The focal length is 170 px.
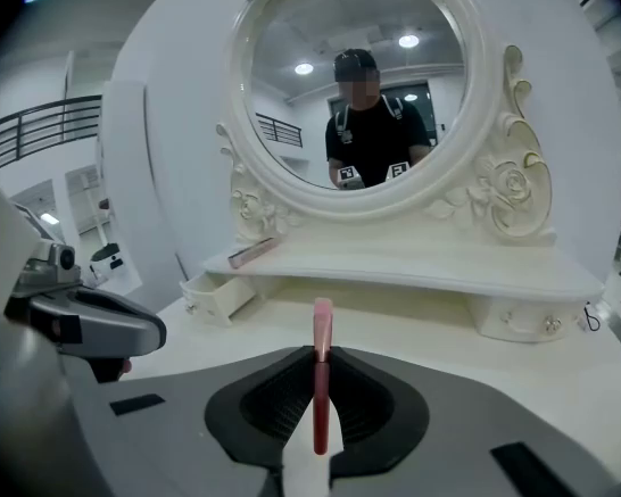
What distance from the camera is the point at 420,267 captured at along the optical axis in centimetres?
18.9

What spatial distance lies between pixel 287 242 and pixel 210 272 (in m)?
0.204

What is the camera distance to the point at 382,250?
0.266 meters

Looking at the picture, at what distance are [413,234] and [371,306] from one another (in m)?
0.142

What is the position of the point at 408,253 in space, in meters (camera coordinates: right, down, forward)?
(0.150, 0.005, 0.238)

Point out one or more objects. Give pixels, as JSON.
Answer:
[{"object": "oval mirror", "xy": [352, 94]}]

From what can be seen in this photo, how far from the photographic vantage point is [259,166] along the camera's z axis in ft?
1.132

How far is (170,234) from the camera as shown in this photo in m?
0.842

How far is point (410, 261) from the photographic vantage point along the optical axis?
213 mm

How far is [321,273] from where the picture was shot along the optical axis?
239 millimetres

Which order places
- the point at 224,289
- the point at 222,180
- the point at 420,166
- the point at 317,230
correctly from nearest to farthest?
the point at 420,166 → the point at 224,289 → the point at 317,230 → the point at 222,180

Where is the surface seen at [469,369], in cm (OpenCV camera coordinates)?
(17.7, 13.4, 11.9)

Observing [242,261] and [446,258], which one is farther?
[242,261]

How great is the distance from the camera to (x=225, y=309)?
0.953 ft

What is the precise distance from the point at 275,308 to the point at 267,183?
0.842 feet

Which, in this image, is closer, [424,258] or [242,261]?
[424,258]

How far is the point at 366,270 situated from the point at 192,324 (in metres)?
0.376

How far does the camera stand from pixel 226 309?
293mm
